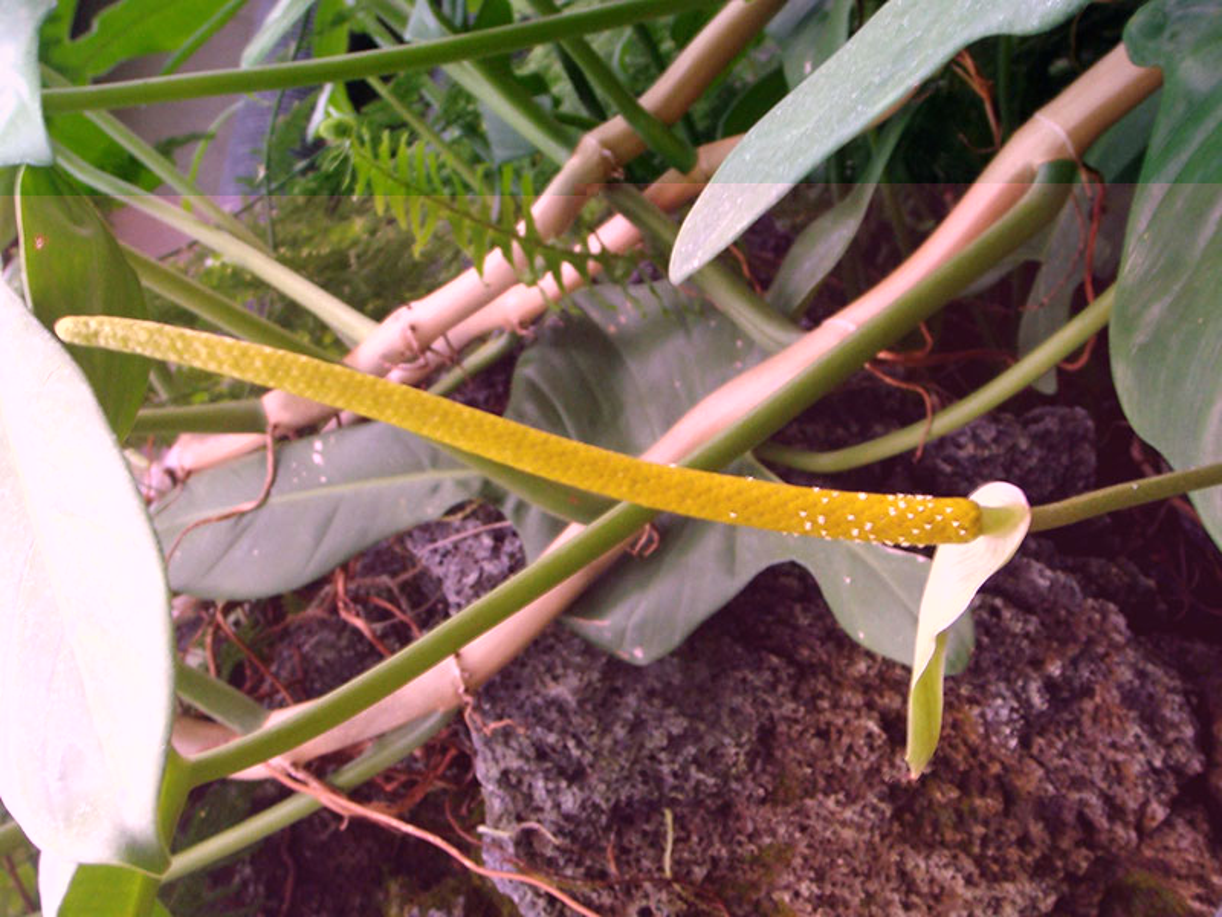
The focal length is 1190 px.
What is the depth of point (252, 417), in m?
0.38
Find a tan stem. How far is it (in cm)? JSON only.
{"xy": [747, 392], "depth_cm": 33.0}
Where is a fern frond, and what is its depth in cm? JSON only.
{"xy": [465, 214], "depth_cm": 32.9}
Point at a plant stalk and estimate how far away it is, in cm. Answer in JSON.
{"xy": [630, 514], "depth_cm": 27.5}
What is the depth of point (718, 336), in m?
0.37
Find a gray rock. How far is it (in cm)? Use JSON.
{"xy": [1016, 454], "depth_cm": 34.9}
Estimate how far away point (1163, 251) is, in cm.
24.5
